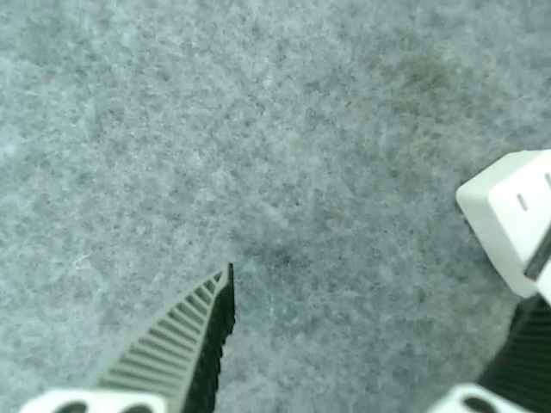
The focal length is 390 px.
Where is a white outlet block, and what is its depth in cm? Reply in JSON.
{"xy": [504, 202], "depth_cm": 13.1}
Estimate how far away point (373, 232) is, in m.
0.147
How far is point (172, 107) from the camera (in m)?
0.133
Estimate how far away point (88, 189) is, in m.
0.130
